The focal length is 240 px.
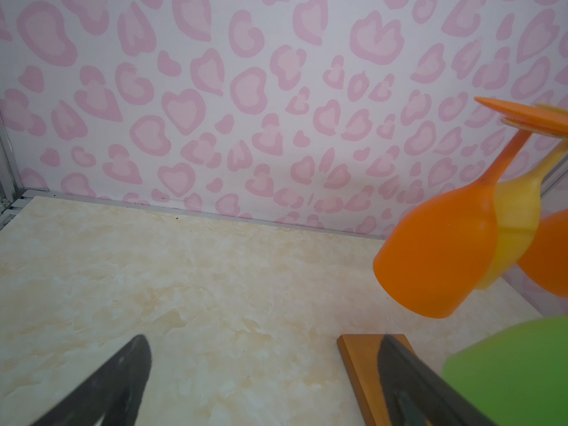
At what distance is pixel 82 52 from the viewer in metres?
0.329

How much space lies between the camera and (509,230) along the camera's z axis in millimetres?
249

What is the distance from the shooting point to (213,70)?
1.269ft

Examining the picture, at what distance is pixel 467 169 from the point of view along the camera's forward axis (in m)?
0.639

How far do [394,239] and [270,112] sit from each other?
0.311m

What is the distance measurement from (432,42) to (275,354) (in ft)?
1.821

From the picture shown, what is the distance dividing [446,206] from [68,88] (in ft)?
1.746

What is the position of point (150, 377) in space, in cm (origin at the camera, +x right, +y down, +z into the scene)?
(-15.4, 17.7, 26.0)

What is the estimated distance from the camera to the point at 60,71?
33.4 cm

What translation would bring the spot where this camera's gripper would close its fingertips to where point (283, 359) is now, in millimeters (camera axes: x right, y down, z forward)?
(7, 138, 237)

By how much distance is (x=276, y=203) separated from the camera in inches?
22.27

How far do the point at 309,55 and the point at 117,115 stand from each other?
0.344m

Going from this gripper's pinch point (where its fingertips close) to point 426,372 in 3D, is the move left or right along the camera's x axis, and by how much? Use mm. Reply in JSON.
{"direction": "right", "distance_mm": 52}

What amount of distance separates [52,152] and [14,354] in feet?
1.056

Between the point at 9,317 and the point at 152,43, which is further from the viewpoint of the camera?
the point at 152,43

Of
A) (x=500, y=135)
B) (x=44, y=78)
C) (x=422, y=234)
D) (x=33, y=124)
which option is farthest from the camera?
(x=500, y=135)

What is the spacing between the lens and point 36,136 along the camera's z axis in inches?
14.66

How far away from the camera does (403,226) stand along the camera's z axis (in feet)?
0.827

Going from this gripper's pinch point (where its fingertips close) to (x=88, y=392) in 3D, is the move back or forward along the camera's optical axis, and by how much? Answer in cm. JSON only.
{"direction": "back", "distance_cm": 3.3}

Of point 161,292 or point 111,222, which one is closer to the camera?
point 161,292

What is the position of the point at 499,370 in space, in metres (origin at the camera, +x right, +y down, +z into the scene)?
(0.123, 0.085, 0.150)

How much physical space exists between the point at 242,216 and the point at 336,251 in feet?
0.752

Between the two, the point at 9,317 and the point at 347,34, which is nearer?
the point at 9,317

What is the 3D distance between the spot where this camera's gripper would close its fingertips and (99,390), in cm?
5.2

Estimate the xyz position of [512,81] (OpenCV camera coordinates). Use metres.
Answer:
(0.455, -0.248, 0.529)

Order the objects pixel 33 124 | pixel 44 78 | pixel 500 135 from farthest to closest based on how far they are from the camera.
pixel 500 135, pixel 33 124, pixel 44 78

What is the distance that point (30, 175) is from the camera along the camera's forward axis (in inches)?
15.92
